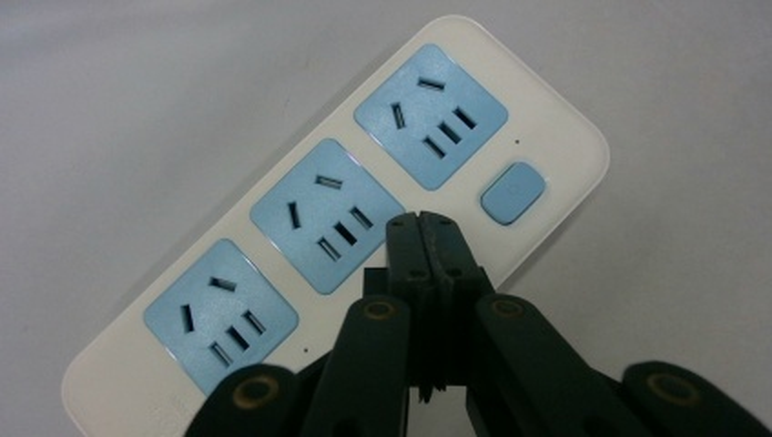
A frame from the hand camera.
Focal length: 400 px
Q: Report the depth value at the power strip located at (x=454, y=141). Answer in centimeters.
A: about 11.6 cm
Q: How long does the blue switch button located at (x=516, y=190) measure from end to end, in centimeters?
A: about 1.8 cm
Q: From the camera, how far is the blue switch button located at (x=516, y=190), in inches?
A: about 4.4 in
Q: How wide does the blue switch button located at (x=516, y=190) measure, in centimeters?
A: about 1.1 cm
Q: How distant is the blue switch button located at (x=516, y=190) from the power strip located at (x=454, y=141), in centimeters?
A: about 2.3 cm
